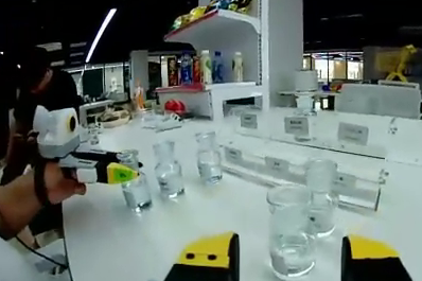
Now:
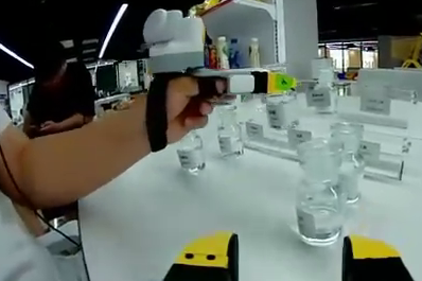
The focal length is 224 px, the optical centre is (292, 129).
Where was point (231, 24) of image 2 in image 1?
[215, 37]
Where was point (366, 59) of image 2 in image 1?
[351, 70]
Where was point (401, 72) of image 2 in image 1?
[384, 87]
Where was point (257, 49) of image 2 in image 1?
[240, 63]
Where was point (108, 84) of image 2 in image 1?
[94, 89]
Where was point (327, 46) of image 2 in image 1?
[312, 56]
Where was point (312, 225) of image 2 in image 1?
[284, 262]
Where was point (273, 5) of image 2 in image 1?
[257, 19]
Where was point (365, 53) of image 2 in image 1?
[350, 63]
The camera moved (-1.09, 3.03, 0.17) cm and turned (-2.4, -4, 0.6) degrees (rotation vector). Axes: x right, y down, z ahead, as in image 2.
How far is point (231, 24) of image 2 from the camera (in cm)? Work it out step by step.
Same point in image 1: (215, 37)
Lens distortion: too large to triangulate
Estimated depth: about 130.4 cm
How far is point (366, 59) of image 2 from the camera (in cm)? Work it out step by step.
Same point in image 1: (351, 70)
Lens distortion: too large to triangulate
Estimated depth: about 503.7 cm
